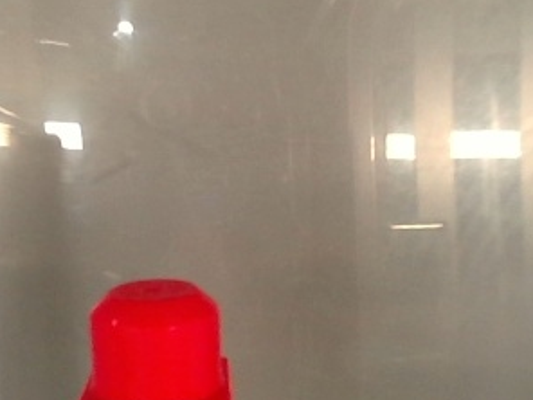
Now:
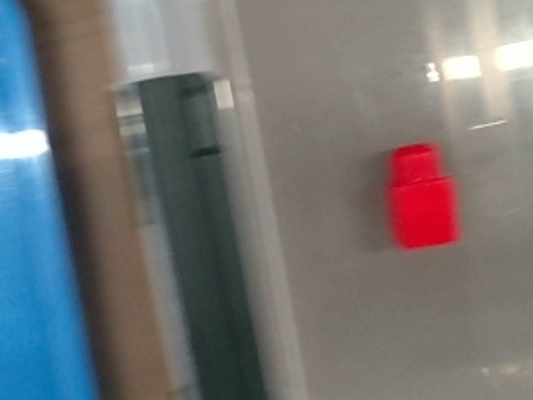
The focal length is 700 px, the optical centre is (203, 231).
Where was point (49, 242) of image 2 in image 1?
out of view
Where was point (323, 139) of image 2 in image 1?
[103, 214]
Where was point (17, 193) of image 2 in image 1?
out of view
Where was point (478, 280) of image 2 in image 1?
out of view
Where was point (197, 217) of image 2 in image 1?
out of view
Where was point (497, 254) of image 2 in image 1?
out of view
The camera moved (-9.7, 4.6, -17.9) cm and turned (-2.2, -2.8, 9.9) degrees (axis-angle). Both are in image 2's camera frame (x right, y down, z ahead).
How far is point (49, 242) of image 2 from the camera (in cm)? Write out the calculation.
In image 1: out of view, so can't triangulate
Depth: about 41.4 cm
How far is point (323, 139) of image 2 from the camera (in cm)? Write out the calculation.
In image 1: (103, 214)
Lens distortion: small
Corrected for the turn = (103, 214) rotated by (2.2, 2.8, -9.9) degrees = (134, 202)
Shift in x = 134 - 323 = -189 px
Pixels from centre = 134 - 203 = -69 px
Depth = (focal length * move right - pixels from centre * move ahead) / shift = (700 * (-9.7) - (-69) * (-17.9)) / (-189) = (-6790 - 1235.1) / (-189) = -8025.1 / (-189) = 42.5 cm
